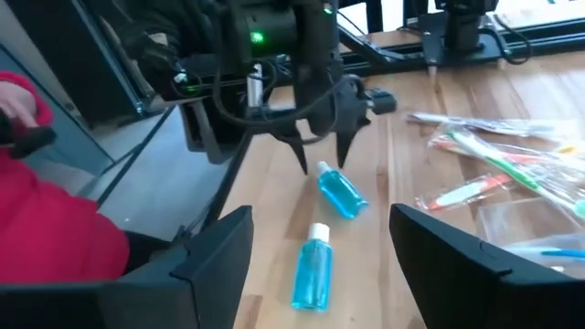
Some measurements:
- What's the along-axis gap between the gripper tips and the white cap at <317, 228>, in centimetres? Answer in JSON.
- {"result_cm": 19.1}
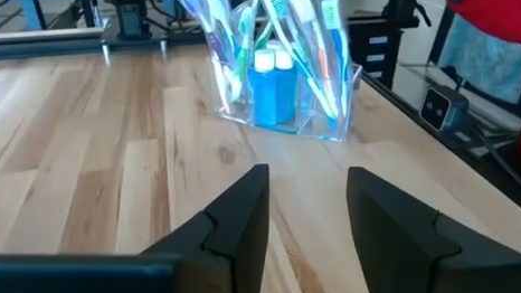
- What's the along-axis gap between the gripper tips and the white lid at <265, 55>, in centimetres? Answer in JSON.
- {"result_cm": 31.3}
